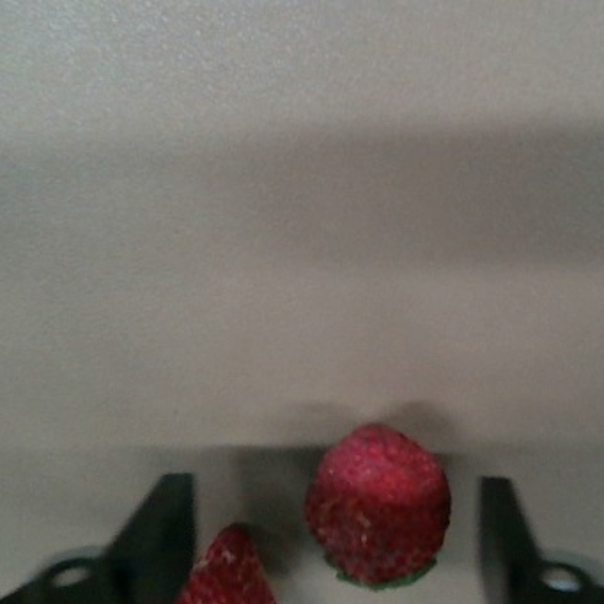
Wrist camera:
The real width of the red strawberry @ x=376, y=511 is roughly 3.0 centimeters.
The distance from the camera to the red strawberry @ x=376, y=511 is 13.9 centimeters.
